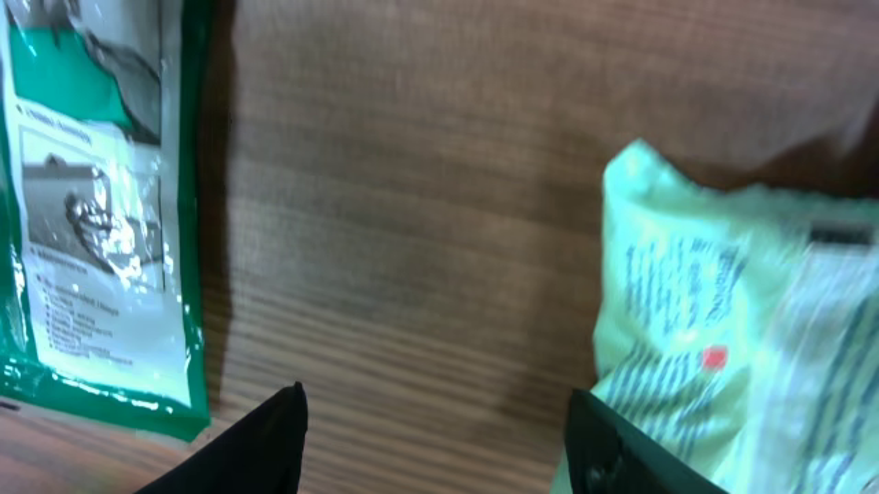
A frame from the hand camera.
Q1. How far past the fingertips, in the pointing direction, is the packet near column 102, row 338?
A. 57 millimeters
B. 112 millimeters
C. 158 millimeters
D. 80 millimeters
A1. A

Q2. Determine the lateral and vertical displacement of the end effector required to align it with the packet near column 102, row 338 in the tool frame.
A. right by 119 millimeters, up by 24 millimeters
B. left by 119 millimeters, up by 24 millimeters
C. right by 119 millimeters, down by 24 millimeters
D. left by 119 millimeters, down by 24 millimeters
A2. D

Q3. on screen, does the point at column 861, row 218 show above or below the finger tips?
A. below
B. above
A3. B

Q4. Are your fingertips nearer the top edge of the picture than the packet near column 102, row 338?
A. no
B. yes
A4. A

